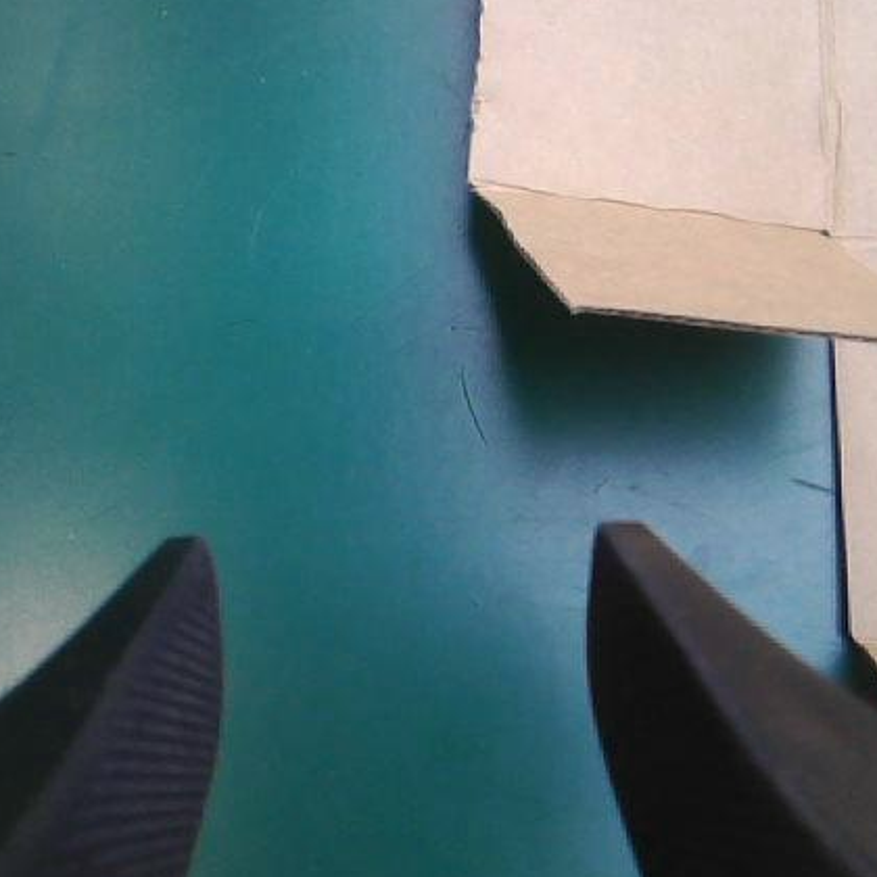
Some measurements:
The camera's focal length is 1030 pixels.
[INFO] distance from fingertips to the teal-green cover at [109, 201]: 207 mm
